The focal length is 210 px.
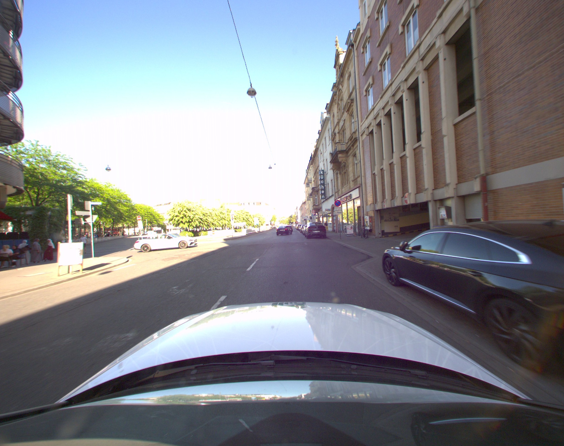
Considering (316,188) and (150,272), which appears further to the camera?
(316,188)

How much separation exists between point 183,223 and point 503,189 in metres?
40.0

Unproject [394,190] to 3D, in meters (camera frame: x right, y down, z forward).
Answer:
(6.74, -1.93, 13.15)

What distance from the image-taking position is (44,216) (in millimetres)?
23146

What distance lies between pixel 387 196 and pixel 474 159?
6.05 m

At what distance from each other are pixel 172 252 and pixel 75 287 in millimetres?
9742

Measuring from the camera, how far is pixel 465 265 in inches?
112

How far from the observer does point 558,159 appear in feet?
16.3

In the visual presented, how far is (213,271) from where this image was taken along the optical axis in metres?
7.40

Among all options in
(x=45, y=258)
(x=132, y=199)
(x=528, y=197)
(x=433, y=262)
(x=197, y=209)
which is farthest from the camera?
(x=132, y=199)

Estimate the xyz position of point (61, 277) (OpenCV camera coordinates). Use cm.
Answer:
(-870, 211, 817)

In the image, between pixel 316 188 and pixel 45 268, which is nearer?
pixel 45 268

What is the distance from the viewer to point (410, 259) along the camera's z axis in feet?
13.6

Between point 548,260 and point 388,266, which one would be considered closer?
point 548,260

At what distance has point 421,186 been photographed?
10.4 metres

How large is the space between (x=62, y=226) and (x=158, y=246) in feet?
64.7

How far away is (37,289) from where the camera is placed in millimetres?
6656

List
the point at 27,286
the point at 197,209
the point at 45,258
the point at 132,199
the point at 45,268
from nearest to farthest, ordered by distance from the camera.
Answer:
the point at 27,286 < the point at 45,268 < the point at 45,258 < the point at 197,209 < the point at 132,199

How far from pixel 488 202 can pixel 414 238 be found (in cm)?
478

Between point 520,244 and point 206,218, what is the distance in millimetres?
51475

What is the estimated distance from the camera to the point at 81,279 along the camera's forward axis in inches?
316

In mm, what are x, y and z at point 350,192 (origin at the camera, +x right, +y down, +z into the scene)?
(6509, -2880, 21125)

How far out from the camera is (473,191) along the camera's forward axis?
23.9 ft
